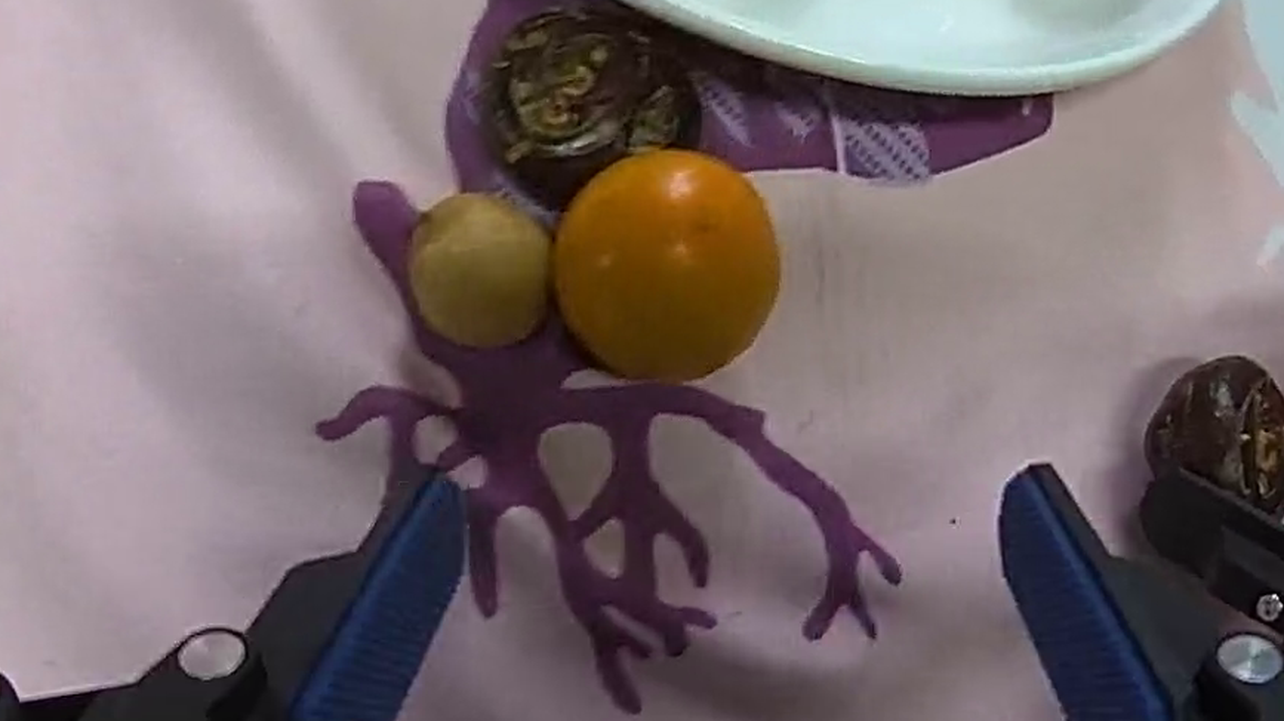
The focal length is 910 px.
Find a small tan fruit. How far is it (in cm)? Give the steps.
Pixel: (480, 268)
Edge pixels: (479, 193), (479, 348)
Span in pixels = 348 - 193 = 155 px
Real span: about 2.7 cm
Distance = focal length * real span / span in pixels = 910 * 2.7 / 155 = 15.9 cm
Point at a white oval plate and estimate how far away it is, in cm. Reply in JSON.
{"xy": [880, 9], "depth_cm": 20.8}
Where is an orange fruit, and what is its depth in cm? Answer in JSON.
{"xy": [668, 264], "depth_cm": 14.5}
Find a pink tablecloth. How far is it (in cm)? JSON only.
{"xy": [65, 187], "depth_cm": 15.4}
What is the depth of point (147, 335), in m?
0.151
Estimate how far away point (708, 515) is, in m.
0.168
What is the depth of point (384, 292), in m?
0.166
